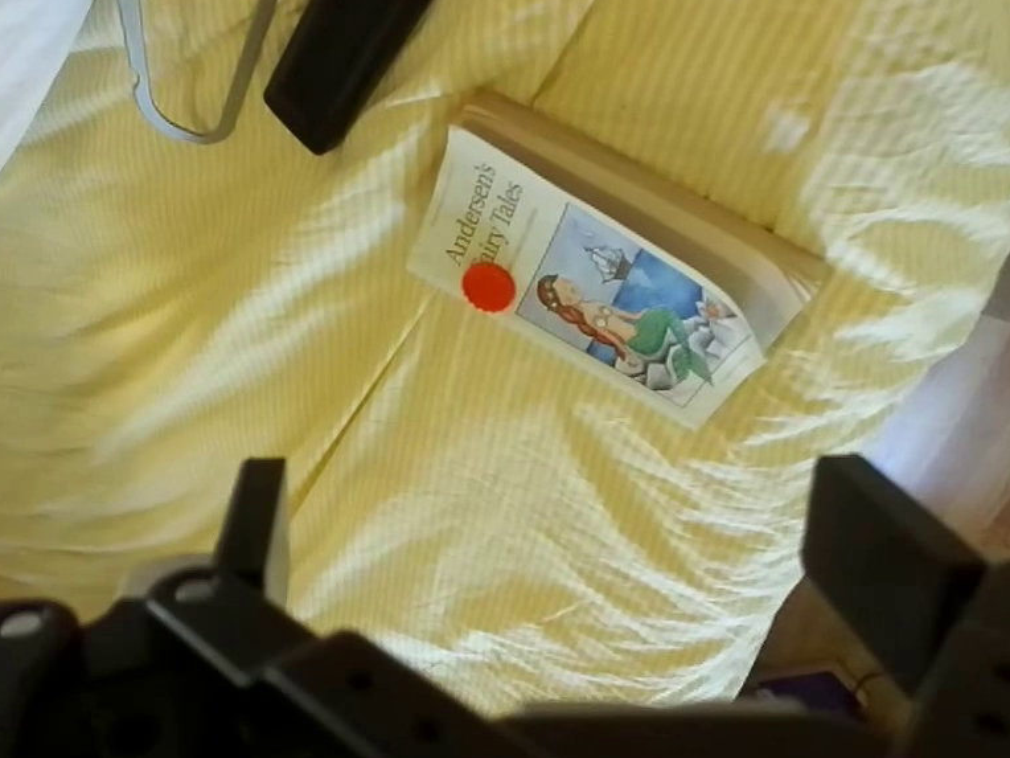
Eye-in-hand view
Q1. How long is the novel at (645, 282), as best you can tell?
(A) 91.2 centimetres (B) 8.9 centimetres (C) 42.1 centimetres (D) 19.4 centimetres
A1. D

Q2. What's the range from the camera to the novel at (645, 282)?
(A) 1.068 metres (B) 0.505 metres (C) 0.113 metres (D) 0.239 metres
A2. B

